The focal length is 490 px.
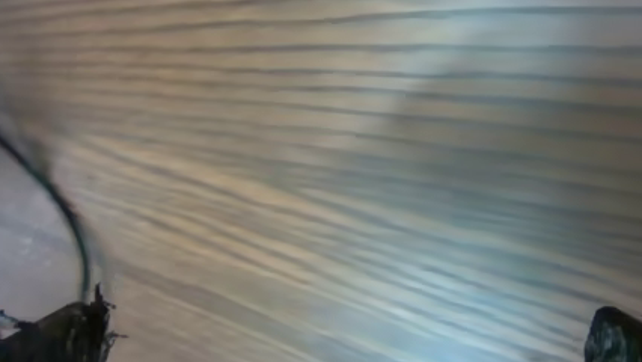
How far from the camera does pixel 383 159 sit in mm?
191

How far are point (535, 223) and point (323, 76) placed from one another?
0.10 meters

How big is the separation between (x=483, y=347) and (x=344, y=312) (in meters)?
0.06

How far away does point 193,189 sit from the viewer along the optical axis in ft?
0.80

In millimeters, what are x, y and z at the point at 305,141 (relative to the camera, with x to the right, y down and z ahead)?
(-6, -17, 205)

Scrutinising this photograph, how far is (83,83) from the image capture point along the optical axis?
0.26 m

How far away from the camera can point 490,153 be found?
0.17 meters

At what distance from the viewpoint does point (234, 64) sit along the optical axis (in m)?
0.21

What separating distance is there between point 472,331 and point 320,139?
99mm

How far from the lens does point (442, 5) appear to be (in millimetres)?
161

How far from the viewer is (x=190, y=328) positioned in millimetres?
281

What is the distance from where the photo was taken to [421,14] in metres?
0.17

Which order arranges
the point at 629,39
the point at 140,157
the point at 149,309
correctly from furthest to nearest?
the point at 149,309
the point at 140,157
the point at 629,39

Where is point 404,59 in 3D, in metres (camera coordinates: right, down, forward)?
(0.031, -0.044, 0.174)

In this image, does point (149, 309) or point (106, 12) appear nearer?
point (106, 12)

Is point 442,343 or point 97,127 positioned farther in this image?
point 97,127

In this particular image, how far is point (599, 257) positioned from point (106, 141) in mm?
235

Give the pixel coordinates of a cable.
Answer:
(35, 171)
